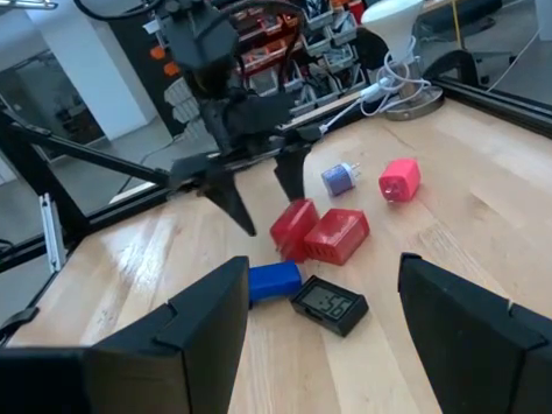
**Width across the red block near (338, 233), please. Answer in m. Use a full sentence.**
Edge to edge, the red block near (338, 233) spans 0.066 meters.

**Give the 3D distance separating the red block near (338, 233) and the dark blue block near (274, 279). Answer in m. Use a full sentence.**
The distance separating the red block near (338, 233) and the dark blue block near (274, 279) is roughly 0.077 meters.

